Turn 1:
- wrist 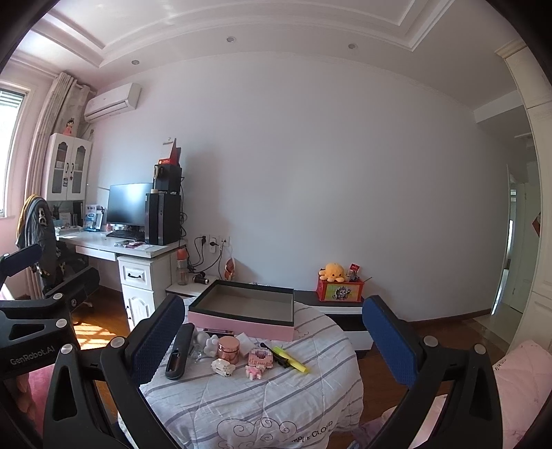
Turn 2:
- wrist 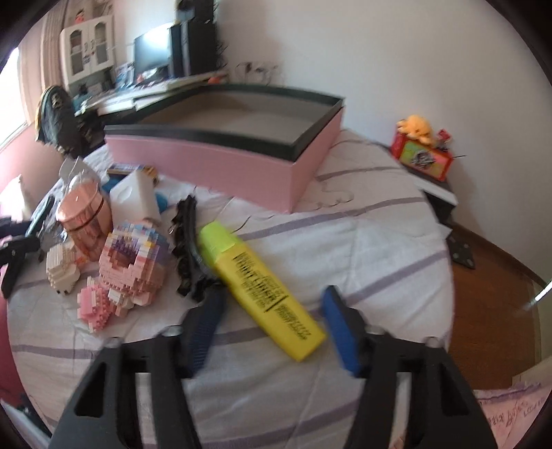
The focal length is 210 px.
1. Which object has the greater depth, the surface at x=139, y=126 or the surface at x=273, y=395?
The surface at x=139, y=126
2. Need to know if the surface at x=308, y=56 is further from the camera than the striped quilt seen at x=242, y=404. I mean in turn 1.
Yep
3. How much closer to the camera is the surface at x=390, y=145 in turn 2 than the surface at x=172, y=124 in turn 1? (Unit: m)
0.56 m
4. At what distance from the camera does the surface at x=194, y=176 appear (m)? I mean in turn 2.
~0.19 m
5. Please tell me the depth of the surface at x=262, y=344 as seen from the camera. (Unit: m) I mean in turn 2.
~0.10 m
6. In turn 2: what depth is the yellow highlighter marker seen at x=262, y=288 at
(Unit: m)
~0.11 m
